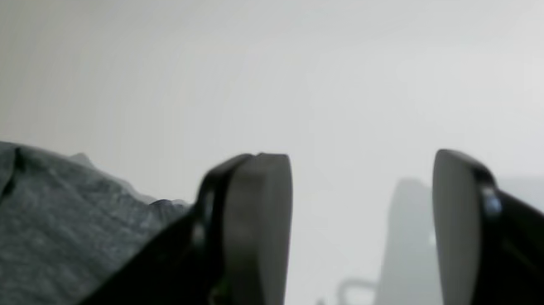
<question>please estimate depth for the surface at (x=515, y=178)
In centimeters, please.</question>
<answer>Roughly 21.9 centimetres.</answer>
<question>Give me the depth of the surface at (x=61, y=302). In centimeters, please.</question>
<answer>Roughly 26.2 centimetres.</answer>
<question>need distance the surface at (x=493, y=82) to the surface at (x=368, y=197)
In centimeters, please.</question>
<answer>Roughly 9.6 centimetres.</answer>
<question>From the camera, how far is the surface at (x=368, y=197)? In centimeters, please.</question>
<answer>Roughly 23.9 centimetres.</answer>
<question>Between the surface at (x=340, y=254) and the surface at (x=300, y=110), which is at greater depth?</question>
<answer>The surface at (x=300, y=110).</answer>
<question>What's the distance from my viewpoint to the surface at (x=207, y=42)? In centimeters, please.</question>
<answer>Roughly 31.0 centimetres.</answer>
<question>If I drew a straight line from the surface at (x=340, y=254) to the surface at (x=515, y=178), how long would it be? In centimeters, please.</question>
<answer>Roughly 10.0 centimetres.</answer>
